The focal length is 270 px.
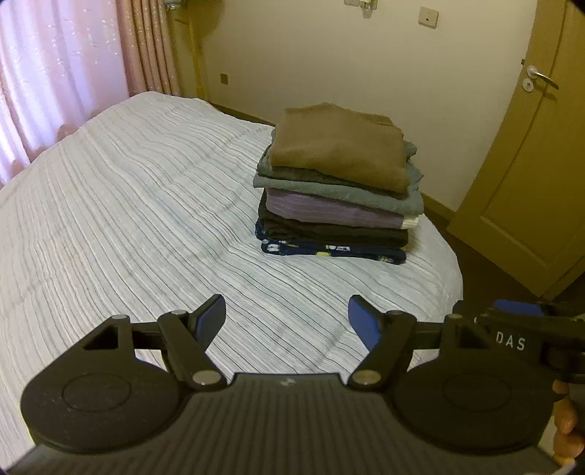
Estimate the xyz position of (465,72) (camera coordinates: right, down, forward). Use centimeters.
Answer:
(85.4, -80.9, 94.9)

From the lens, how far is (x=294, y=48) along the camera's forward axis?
1.43 meters

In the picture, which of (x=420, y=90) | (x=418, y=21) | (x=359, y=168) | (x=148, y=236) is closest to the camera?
(x=359, y=168)

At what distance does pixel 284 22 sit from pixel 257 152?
1206 millimetres

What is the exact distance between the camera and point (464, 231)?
1362 millimetres

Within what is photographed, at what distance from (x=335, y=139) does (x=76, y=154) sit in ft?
3.38

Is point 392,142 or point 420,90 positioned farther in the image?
point 420,90

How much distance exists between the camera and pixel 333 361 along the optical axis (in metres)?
0.43

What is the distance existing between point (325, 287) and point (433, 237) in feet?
1.11

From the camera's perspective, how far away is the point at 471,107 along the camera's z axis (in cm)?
104.8

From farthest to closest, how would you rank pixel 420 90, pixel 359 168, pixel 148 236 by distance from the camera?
pixel 420 90, pixel 148 236, pixel 359 168

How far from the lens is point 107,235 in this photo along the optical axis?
0.59 metres

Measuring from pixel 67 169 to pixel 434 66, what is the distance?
5.648 ft

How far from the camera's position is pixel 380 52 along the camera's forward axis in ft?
3.81

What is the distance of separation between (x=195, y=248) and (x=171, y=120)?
660 mm

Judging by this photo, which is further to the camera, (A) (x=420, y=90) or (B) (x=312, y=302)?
(A) (x=420, y=90)

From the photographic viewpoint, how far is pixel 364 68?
4.218ft

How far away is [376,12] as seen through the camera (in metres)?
1.00

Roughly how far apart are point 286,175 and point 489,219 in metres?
1.32

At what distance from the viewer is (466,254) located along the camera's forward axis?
4.483 ft

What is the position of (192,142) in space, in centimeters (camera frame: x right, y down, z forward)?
(-33.3, -31.5, 82.9)

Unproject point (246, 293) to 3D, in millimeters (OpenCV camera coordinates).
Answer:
(-88, 110, 516)

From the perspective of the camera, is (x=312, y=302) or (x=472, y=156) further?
(x=472, y=156)
